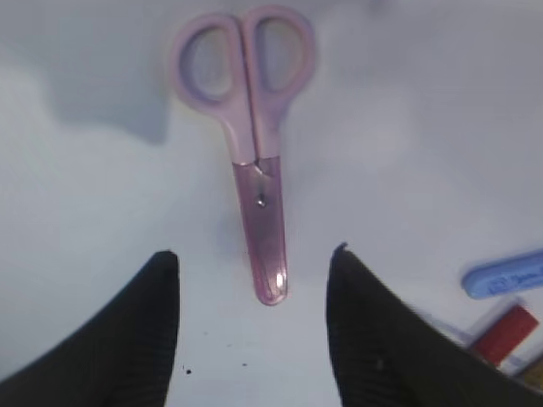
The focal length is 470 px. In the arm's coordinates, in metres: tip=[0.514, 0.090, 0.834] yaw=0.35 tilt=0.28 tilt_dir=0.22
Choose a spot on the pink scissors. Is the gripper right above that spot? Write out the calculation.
Pink scissors: at (251, 136)
Where the gripper would land: (204, 173)
Offset right in the image ≈ 0.018 m
Offset up in the image ≈ 0.014 m
Image right, in the arm's axes = (cos(yaw), sin(yaw)) = (cos(0.35), sin(0.35)) = (0.939, 0.343)
Image up, in the arm's axes = (-sin(yaw), cos(yaw)) = (-0.343, 0.939)
Move = offset right · image right + offset up · image up = 0.018 · (0.939, 0.343) + 0.014 · (-0.343, 0.939) = (0.012, 0.019) m
Target = tip + move = (0.514, 0.090) + (0.012, 0.019) = (0.526, 0.109) m
Length of the move = √(0.012² + 0.019²) = 0.022 m
Lined up (within 0.02 m)? 0.022 ≥ 0.02, so no
